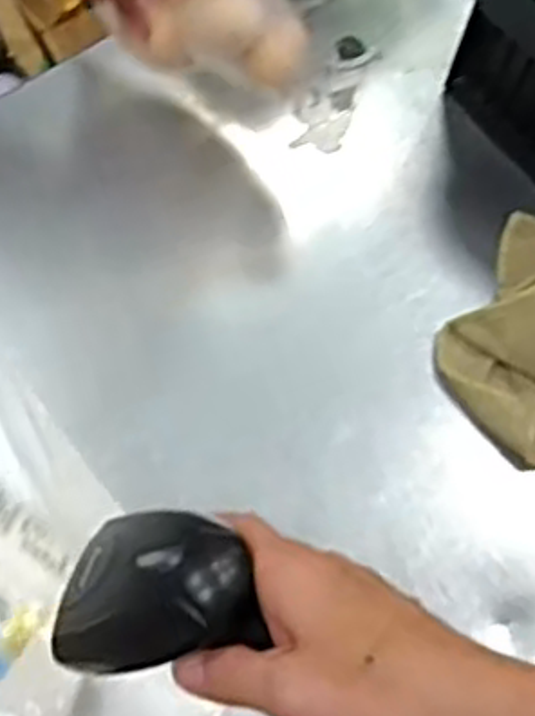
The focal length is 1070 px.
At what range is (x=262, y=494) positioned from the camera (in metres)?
0.70

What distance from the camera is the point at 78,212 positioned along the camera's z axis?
75.2 centimetres

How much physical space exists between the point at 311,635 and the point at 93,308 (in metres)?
0.38

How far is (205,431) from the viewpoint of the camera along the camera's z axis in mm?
715

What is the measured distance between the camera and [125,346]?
0.73m

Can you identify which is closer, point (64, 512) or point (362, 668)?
point (362, 668)

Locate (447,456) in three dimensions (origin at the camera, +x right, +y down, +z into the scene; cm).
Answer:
(11.0, 5.9, 70.2)

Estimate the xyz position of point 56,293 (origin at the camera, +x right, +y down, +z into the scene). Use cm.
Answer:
(-14.4, -4.3, 72.9)

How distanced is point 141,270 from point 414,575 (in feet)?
0.87

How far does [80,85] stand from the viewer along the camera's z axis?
2.593 ft

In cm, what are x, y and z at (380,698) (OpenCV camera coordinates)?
(3.6, 11.0, 38.0)

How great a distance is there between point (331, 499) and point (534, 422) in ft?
0.43

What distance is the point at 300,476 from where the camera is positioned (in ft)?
2.31

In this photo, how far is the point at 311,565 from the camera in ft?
1.38

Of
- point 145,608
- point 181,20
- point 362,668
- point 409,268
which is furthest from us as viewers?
point 409,268

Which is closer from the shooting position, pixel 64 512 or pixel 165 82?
pixel 64 512

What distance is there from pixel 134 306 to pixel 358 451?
6.96 inches

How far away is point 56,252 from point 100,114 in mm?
119

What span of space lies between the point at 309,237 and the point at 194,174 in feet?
0.32

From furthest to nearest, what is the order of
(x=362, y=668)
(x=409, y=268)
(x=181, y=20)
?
(x=409, y=268)
(x=181, y=20)
(x=362, y=668)

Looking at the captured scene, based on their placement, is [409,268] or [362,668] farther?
[409,268]

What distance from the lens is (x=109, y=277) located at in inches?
29.18

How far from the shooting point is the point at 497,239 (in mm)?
740
